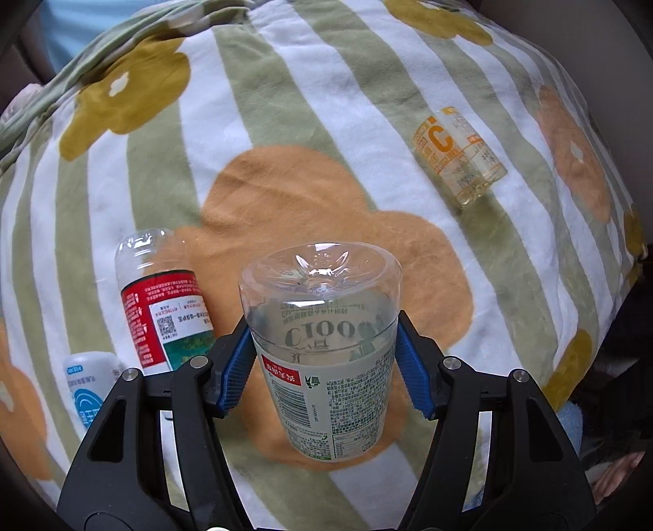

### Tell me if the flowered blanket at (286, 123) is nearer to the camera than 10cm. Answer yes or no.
No.

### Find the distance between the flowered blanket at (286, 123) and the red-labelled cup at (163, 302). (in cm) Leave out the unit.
18.7

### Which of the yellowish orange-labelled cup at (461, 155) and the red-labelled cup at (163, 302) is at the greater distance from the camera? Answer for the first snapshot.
yellowish orange-labelled cup

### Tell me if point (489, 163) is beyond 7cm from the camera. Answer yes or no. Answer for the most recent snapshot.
Yes.

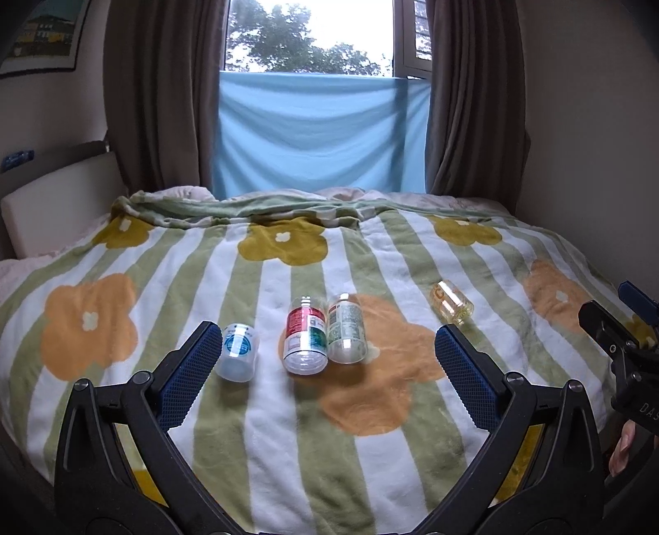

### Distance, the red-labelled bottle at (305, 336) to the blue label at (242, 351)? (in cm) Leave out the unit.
9.2

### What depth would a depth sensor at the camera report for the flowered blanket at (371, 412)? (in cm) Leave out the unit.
29.3

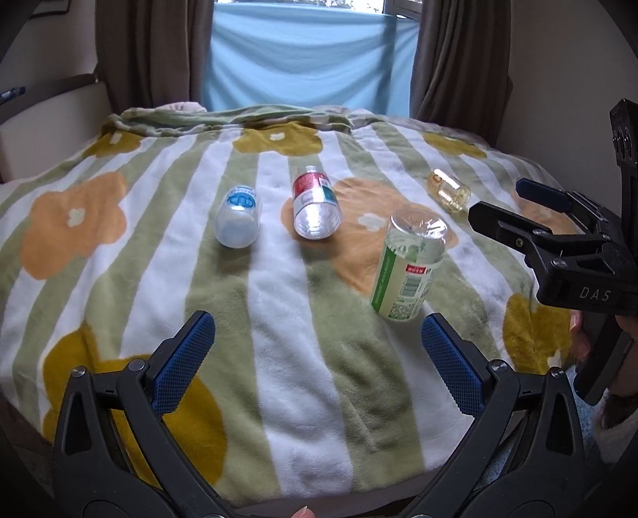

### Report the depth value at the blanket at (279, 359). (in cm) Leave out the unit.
20.2

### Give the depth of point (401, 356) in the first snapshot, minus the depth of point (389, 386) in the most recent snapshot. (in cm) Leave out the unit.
-9.5

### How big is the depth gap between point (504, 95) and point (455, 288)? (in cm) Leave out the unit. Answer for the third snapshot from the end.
6.2

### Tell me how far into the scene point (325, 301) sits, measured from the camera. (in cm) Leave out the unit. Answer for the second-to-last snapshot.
49.8

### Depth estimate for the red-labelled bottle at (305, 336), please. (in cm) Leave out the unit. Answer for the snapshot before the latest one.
34.5

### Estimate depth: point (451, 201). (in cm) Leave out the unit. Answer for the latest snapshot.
42.0

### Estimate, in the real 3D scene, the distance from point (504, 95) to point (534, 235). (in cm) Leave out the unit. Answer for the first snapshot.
21.9

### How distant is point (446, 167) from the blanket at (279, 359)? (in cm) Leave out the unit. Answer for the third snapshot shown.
59.5

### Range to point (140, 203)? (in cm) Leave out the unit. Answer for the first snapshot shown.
18.4

